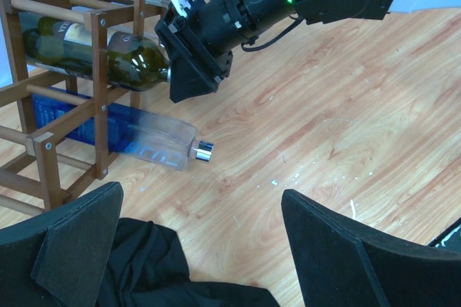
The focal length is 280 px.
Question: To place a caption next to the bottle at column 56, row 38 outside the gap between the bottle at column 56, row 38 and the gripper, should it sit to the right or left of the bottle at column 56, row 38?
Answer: left

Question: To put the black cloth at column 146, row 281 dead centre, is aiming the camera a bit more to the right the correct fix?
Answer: no

